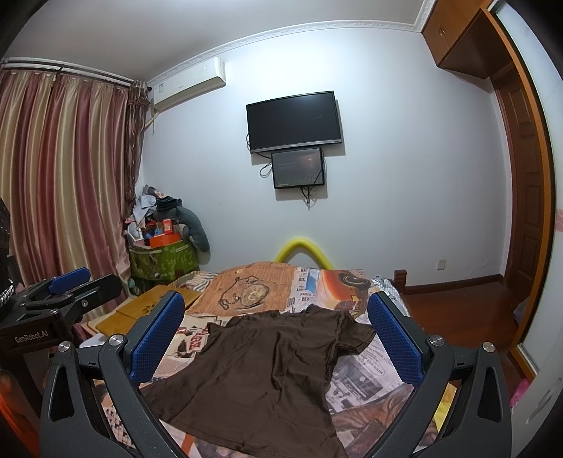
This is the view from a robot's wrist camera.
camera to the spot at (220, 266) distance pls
2.04 m.
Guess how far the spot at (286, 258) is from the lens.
1.82 m.
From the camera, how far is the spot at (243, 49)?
1.53 m.
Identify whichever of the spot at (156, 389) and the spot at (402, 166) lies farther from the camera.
The spot at (402, 166).
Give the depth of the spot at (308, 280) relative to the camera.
0.95 m.
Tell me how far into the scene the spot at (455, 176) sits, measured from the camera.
1.29 m.
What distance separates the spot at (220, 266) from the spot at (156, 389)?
1.76 m.
